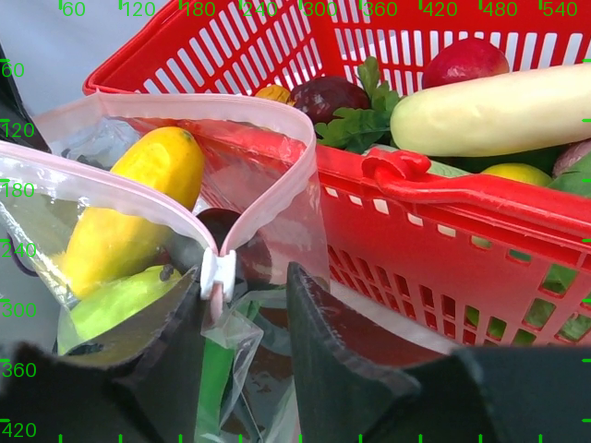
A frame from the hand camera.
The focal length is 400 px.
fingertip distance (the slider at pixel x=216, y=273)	2 cm
